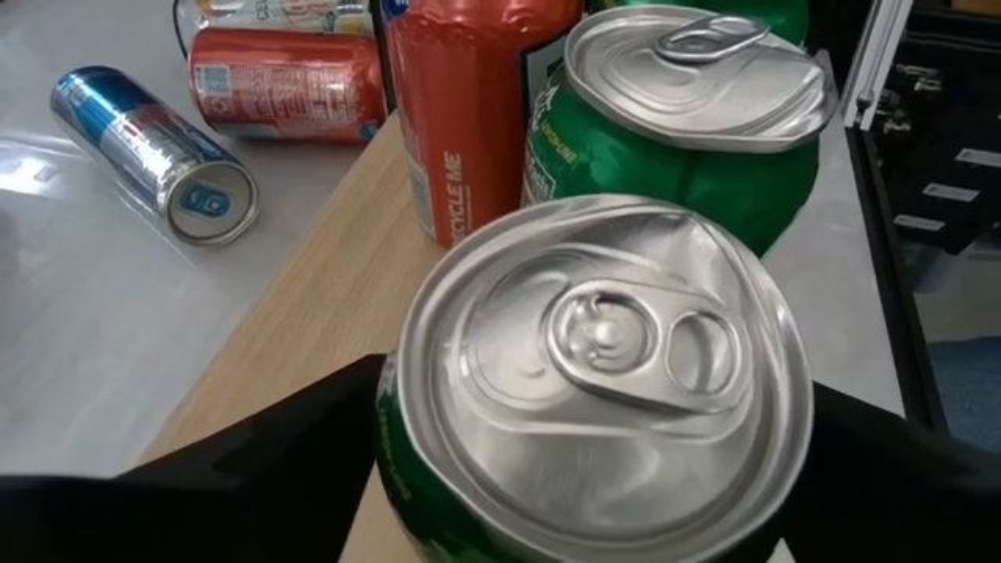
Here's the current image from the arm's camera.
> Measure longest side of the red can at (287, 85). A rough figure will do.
113mm
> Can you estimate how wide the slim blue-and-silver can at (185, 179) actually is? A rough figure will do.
47mm
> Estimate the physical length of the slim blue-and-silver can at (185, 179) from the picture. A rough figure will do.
135mm
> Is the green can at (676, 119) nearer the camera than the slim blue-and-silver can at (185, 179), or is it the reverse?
the green can
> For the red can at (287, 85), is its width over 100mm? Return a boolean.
false
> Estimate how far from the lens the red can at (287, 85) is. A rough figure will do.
296mm
